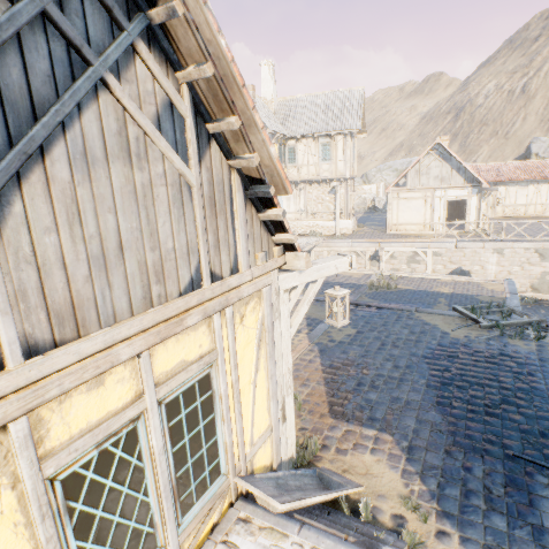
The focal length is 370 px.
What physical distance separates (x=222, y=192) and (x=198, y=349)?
4.76ft

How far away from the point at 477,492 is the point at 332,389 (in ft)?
9.68

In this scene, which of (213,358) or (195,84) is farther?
(213,358)

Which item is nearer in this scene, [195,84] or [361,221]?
[195,84]

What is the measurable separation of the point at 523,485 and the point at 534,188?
108ft

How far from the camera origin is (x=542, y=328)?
370 inches

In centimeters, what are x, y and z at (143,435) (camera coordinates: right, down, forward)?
(-99, 122, 276)

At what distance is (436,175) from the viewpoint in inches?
953

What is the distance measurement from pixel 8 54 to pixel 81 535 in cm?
284

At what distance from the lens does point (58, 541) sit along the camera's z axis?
218 centimetres

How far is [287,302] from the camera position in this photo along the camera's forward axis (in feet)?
15.2

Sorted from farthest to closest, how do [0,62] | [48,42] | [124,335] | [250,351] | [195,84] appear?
[250,351] > [195,84] > [124,335] > [48,42] > [0,62]

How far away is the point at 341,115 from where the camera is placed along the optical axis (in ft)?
83.1

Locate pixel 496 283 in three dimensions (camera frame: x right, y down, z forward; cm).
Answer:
(809, 34, 1342)

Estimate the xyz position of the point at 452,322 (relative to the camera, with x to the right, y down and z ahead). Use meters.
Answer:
(4.89, 1.33, 10.08)

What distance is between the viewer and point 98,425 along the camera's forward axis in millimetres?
2402

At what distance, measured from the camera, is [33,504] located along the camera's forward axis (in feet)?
6.70

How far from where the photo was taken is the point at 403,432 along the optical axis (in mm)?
5893

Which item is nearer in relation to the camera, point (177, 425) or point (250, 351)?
point (177, 425)

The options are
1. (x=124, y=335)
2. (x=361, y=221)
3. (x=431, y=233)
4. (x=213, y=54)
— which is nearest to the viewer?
(x=124, y=335)

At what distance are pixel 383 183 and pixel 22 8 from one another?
4471 cm

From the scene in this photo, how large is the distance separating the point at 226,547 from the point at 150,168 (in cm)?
341

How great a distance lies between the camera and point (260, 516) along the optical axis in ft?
12.1
